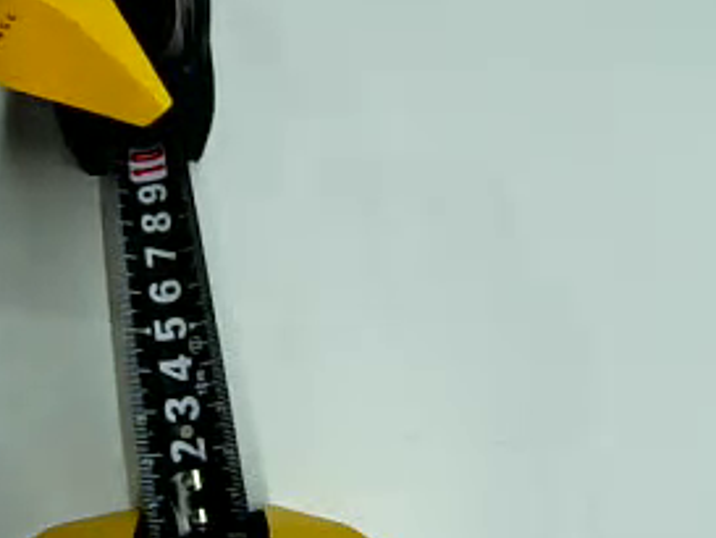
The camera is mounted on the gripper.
between the spot at (x=32, y=6) and the spot at (x=622, y=122) which is further from camera
Reply in plain English.
Answer: I'd go with the spot at (x=622, y=122).
Give the depth of the spot at (x=59, y=431) relative to the camera. No need to be exact. Reply in plain English.
Answer: That's 0.13 metres.
Which is farther out, the spot at (x=460, y=274) or the spot at (x=266, y=499)? Reply in plain English.
Answer: I'd go with the spot at (x=460, y=274).
Range to the spot at (x=274, y=1)? No need to be exact. Reply in plain English.
Answer: Somewhere near 0.19 metres.
What is the distance between the camera and the spot at (x=449, y=137)? No need to be exact. Reply in plain English.
Answer: It's 0.19 metres away.
Say how far the spot at (x=622, y=122) is from the spot at (x=32, y=6). No need to be exact. Reply in plain English.
Answer: About 0.22 metres, straight-line.
If I drew a straight line from the spot at (x=460, y=274) to the spot at (x=449, y=137), how long would it be? No need to be exact. Reply in plain English.
Answer: Roughly 0.05 metres in a straight line.
